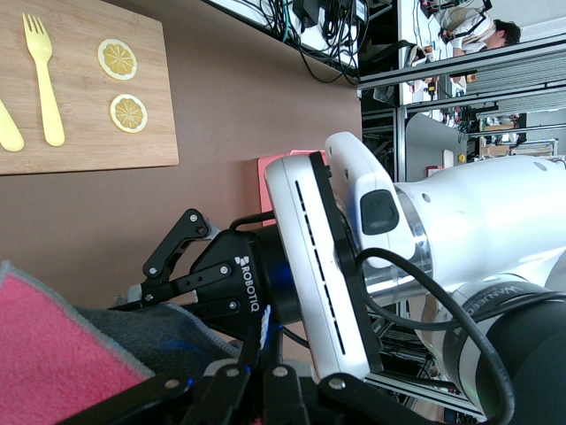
Which lies at a shorter distance from the camera: the cloth at [53, 363] or the spot at [475, 333]? Tell me briefly.
The cloth at [53, 363] sits closer.
is the spot at [340, 96] further away than 240 centimetres from cam
(yes/no)
no
In this photo, does the spot at [21, 102] lie less than 90 centimetres from the point the shot was taken from? (yes/no)
yes
